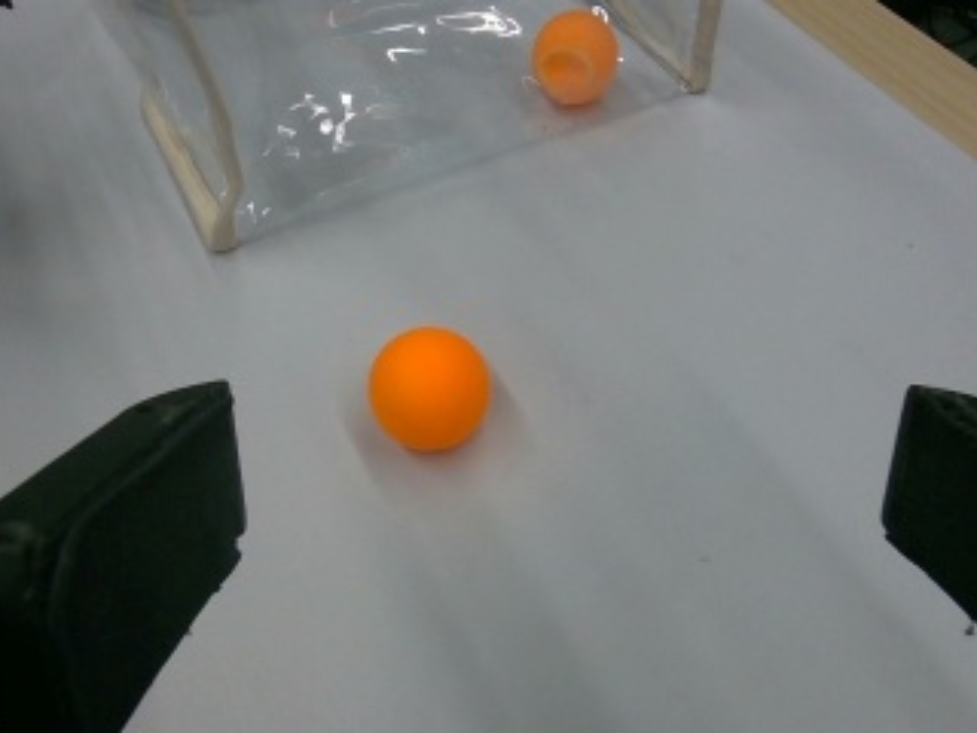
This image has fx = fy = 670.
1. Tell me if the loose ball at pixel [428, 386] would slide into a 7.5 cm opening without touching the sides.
Yes.
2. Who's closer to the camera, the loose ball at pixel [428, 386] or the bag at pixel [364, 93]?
loose ball
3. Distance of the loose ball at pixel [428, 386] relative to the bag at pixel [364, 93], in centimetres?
19.0
